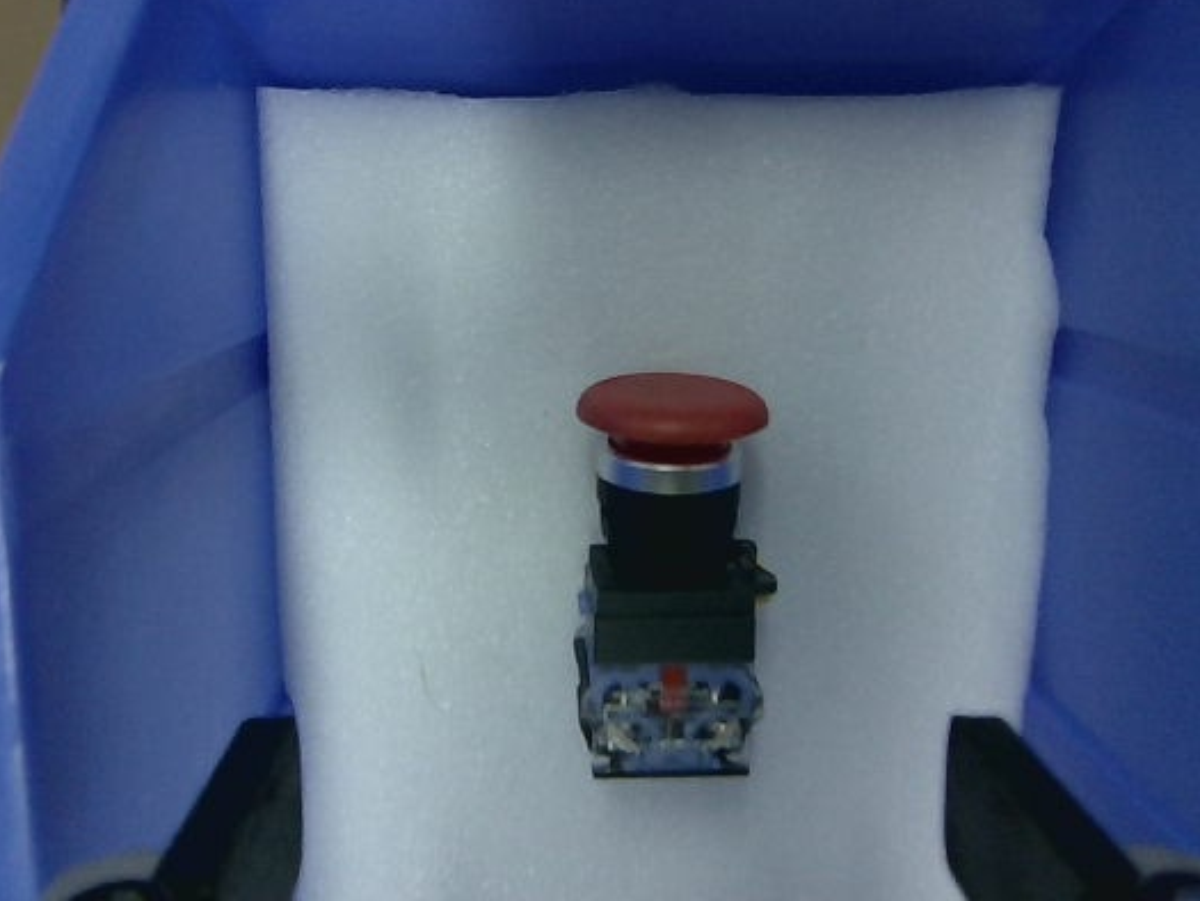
The longest visible dimension of the red button near x=659, y=415 is 4 cm.
The range from the camera to the red button near x=659, y=415 is 20 cm.
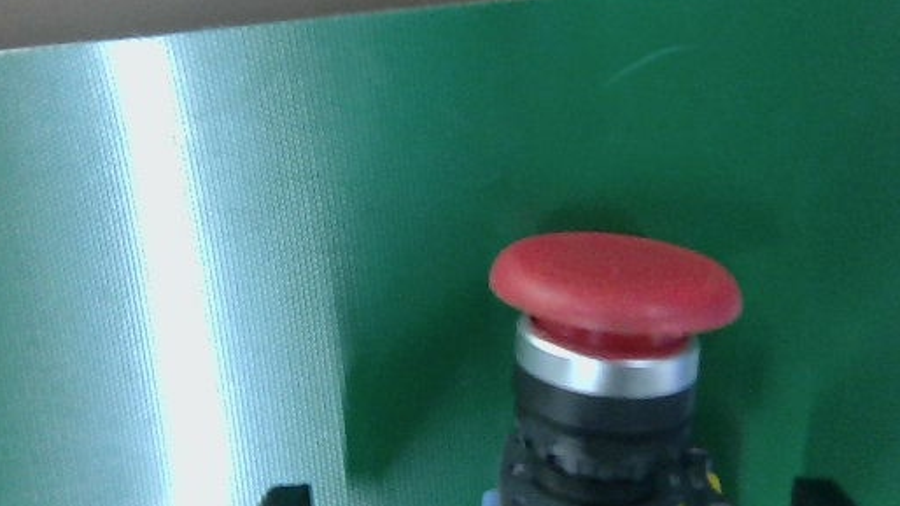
The range from the camera to the red button near x=620, y=296 is 13 cm.
